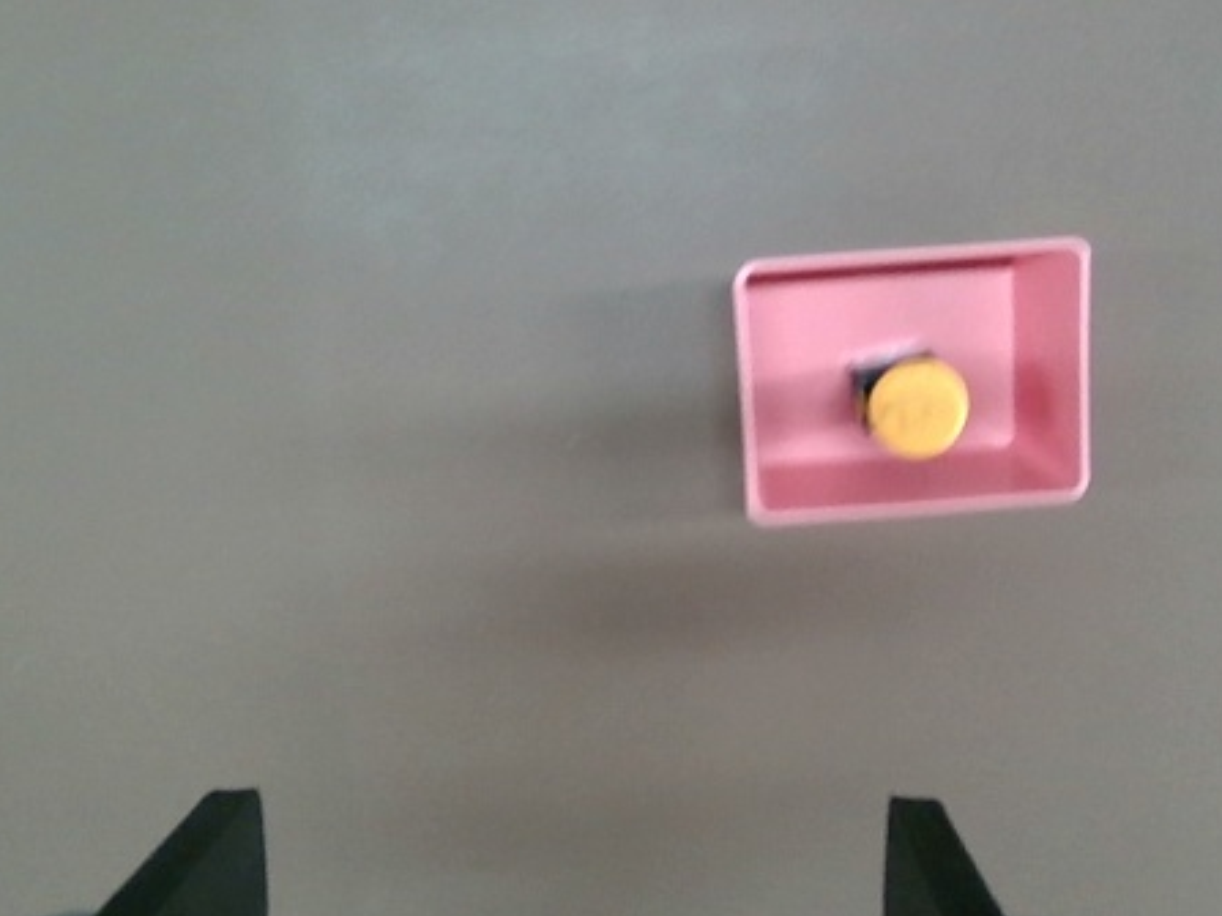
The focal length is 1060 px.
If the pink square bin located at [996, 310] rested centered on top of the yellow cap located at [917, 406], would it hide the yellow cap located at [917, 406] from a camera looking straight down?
Yes.
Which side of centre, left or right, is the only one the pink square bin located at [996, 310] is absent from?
Left.
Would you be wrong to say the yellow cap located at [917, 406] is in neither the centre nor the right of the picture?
Yes.
